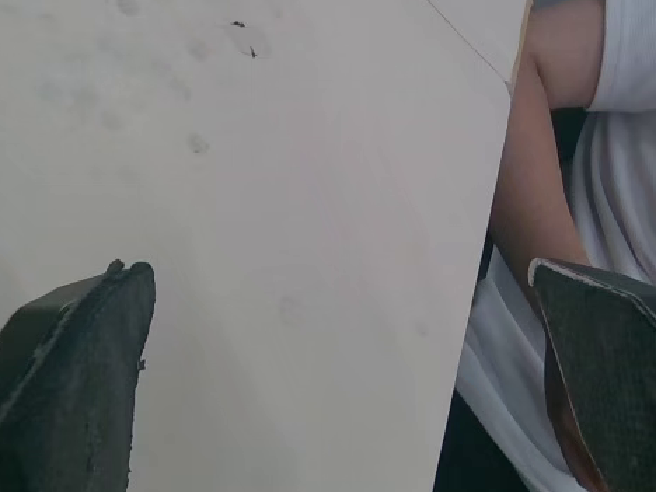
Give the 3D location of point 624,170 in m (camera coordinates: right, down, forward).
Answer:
(0.289, -0.075, 0.540)

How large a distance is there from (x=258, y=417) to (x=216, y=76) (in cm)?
11.0

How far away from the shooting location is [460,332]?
0.215 m

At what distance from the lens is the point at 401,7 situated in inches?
10.56

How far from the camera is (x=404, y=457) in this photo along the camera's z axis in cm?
17.6

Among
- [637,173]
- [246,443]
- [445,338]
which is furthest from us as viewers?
[637,173]

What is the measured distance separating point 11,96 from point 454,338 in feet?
0.548

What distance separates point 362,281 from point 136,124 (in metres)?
0.089

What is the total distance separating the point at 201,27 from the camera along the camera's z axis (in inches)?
7.24

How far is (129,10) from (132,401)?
13.0cm

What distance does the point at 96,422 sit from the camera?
7.2 cm

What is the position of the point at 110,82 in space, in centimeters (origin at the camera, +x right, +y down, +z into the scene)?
(-6.4, -4.8, 15.6)

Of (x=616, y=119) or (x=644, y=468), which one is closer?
(x=644, y=468)

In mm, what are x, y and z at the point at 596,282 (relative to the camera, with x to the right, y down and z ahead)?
(40, 5, 84)

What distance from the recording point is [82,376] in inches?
2.66

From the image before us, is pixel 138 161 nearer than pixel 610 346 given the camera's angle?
No

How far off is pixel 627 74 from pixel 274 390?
0.492 metres

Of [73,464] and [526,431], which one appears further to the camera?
[526,431]

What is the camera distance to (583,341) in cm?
8.8

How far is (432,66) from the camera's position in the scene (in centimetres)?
26.8

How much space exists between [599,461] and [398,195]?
14.4 centimetres

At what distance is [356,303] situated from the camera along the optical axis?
18.6 centimetres

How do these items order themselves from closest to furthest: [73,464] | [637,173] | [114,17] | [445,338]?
[73,464]
[114,17]
[445,338]
[637,173]
